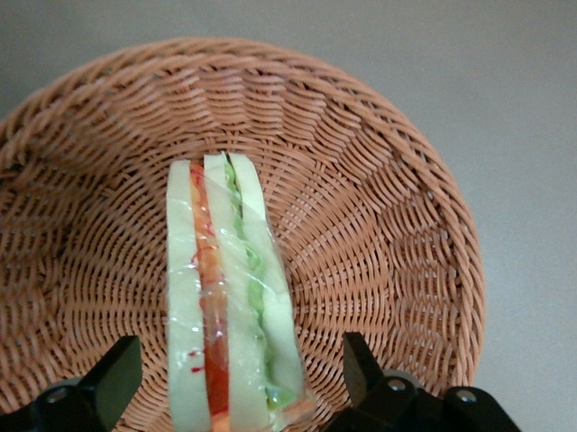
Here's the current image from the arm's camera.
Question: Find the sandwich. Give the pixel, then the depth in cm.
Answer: x=231, y=306, 13.4 centimeters

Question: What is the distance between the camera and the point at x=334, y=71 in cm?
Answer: 17.4 centimeters

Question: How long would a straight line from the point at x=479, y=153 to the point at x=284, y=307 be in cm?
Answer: 18.1 centimeters

